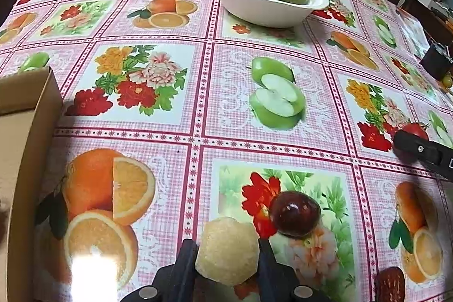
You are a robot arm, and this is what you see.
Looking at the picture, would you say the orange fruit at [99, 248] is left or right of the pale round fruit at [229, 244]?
left
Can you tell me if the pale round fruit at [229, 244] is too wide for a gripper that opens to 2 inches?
no
